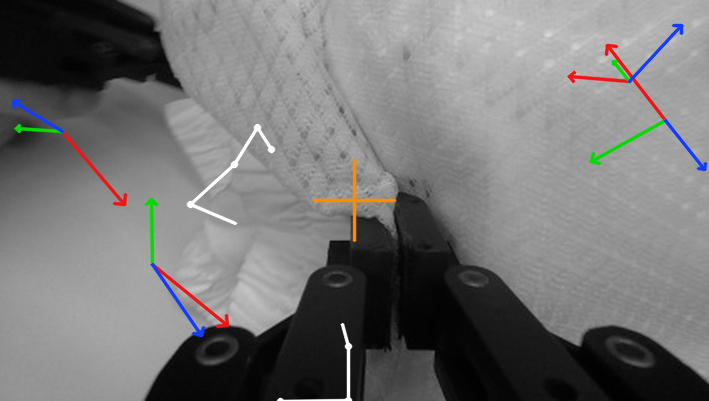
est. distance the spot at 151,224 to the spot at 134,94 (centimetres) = 9
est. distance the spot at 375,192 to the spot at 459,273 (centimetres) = 3
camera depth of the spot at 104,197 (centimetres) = 20
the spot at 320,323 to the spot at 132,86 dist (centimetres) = 24
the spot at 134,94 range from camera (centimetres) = 23
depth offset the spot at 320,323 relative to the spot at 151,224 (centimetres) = -14
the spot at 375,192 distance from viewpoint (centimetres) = 10
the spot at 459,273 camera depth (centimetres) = 8
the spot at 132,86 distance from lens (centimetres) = 23
